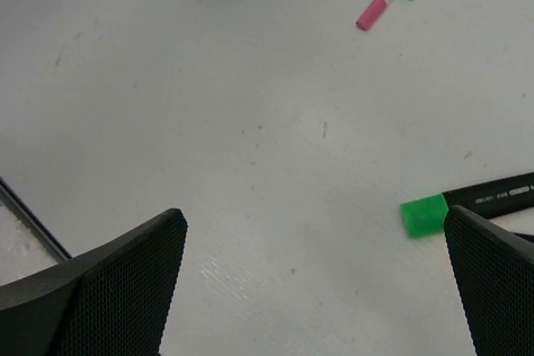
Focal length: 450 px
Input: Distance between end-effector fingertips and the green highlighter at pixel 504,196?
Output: about 21.0 cm
